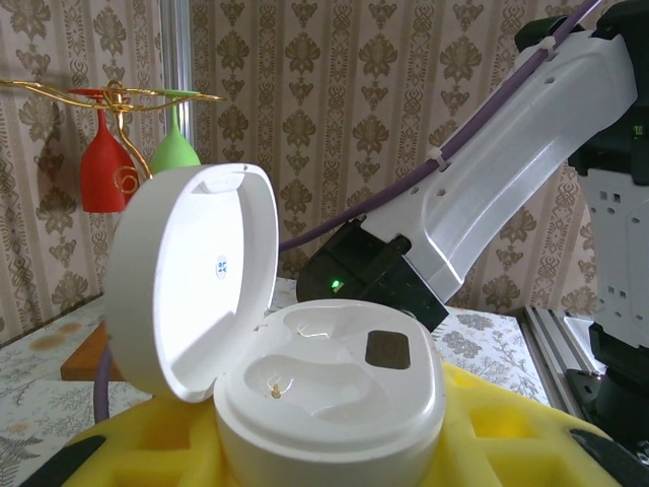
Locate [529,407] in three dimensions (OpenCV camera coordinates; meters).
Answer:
(0.035, 0.028, 0.068)

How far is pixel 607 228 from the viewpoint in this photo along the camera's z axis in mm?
332

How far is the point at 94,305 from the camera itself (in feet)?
2.123

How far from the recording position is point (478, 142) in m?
0.231

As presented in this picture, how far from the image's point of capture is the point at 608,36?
22.3 cm

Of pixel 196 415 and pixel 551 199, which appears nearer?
pixel 196 415

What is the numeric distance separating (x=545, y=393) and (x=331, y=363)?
0.546 meters

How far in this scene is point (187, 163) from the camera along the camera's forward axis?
0.566 m

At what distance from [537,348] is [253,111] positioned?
66.5cm

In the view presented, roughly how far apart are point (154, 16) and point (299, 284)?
723mm

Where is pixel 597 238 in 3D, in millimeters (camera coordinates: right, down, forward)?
(240, -5, 348)

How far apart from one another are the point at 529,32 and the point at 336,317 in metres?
0.277

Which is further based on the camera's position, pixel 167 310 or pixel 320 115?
pixel 320 115

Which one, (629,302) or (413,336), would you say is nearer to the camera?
(413,336)

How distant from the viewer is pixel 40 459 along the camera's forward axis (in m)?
0.368

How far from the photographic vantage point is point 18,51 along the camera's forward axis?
51.2 cm

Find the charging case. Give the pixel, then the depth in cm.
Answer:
(335, 397), 6.4 cm

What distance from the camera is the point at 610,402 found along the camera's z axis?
0.435 meters
